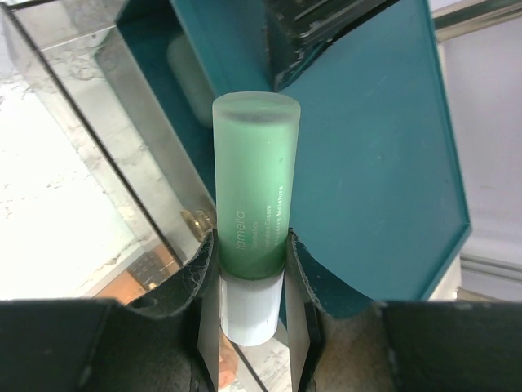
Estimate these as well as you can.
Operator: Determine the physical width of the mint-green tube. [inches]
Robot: 1.1
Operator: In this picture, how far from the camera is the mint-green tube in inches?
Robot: 4.1
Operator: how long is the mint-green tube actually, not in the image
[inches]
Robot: 2.9
